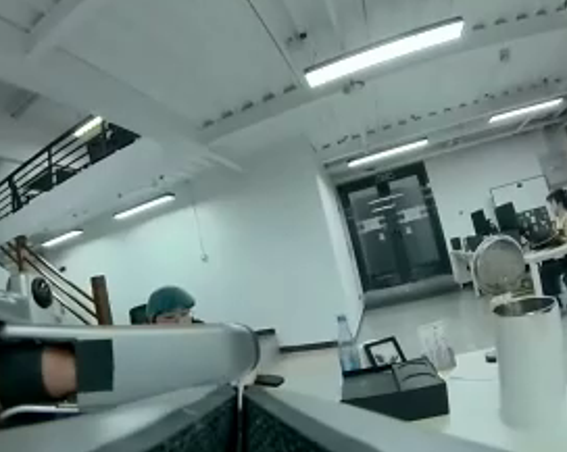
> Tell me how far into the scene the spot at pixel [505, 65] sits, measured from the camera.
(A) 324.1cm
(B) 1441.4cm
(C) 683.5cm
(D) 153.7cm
A
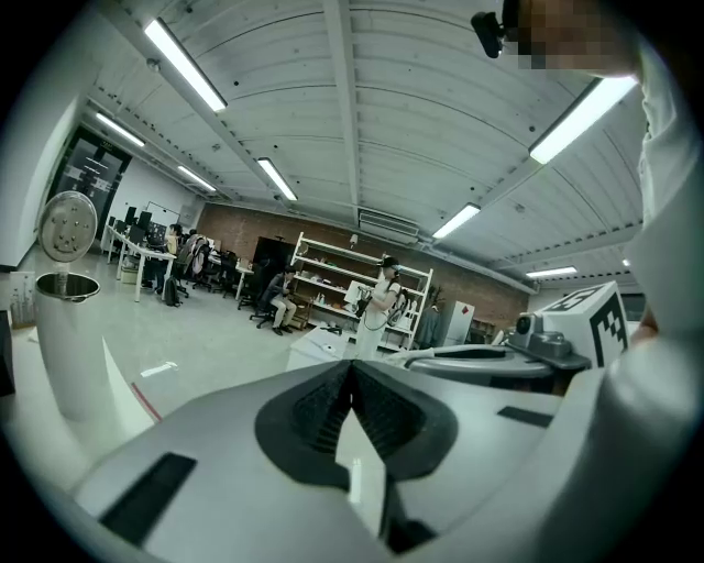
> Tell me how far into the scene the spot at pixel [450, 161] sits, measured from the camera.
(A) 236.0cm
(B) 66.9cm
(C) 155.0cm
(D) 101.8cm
C
